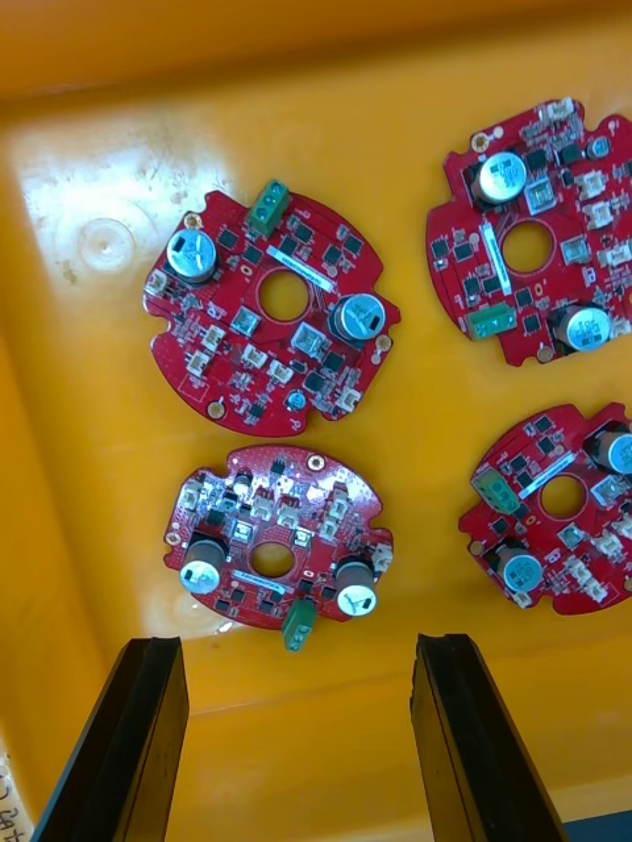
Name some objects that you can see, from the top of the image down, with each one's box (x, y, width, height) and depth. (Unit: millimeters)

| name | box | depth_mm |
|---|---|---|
| yellow plastic bin | [0, 0, 632, 842] | 185 |
| red circuit board | [427, 97, 205, 269] | 187 |
| red circuit board | [144, 191, 256, 246] | 196 |
| red circuit board | [460, 404, 172, 210] | 221 |
| red circuit board | [165, 445, 227, 184] | 208 |

